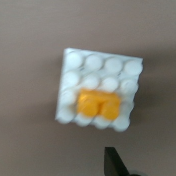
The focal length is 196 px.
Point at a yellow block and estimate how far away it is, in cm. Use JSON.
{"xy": [99, 104], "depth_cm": 29.6}
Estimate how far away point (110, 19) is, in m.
0.314
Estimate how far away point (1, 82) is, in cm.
34.8
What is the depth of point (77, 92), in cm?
32.4
